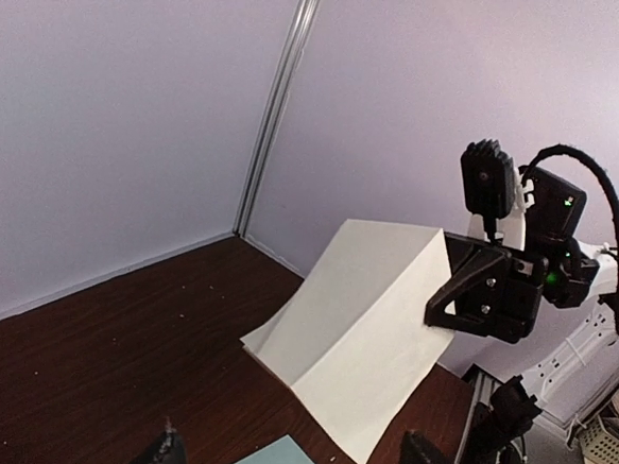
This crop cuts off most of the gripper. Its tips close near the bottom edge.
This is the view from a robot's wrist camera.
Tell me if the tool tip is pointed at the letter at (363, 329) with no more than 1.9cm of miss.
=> no
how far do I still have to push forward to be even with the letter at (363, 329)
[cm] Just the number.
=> 8.9
